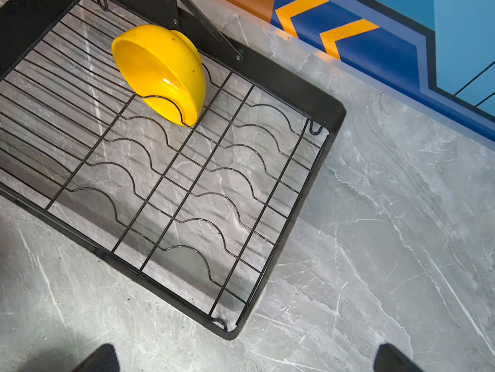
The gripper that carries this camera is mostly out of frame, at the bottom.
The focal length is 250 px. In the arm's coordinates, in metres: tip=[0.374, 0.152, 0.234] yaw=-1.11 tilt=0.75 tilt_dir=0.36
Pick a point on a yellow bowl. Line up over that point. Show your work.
Yellow bowl: at (167, 56)
Going straight down, the gripper lands at: (230, 310)
Error right in the image ≈ -0.069 m
Error up in the image ≈ 0.230 m
Image right, in the arm's axes = (cos(yaw), sin(yaw)) = (cos(-1.11), sin(-1.11)) = (0.445, -0.896)
Image up, in the arm's axes = (-sin(yaw), cos(yaw)) = (0.896, 0.445)
Move = error right · image right + error up · image up = -0.069 · (0.445, -0.896) + 0.230 · (0.896, 0.445) = (0.175, 0.164) m
Goal = tip + move = (0.374, 0.152) + (0.175, 0.164) = (0.549, 0.316) m
Length of the move = √(0.175² + 0.164²) = 0.240 m
Lined up to begin with (within 0.02 m)? 0.240 ≥ 0.02, so no
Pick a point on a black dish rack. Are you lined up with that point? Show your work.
Black dish rack: at (180, 202)
Going straight down, the gripper lands at: (230, 310)
Error right in the image ≈ -0.065 m
Error up in the image ≈ 0.121 m
Image right, in the arm's axes = (cos(yaw), sin(yaw)) = (cos(-1.11), sin(-1.11)) = (0.445, -0.896)
Image up, in the arm's axes = (-sin(yaw), cos(yaw)) = (0.896, 0.445)
Move = error right · image right + error up · image up = -0.065 · (0.445, -0.896) + 0.121 · (0.896, 0.445) = (0.079, 0.112) m
Goal = tip + move = (0.374, 0.152) + (0.079, 0.112) = (0.453, 0.264) m
Length of the move = √(0.079² + 0.112²) = 0.137 m
Lined up (within 0.02 m)? 0.137 ≥ 0.02, so no
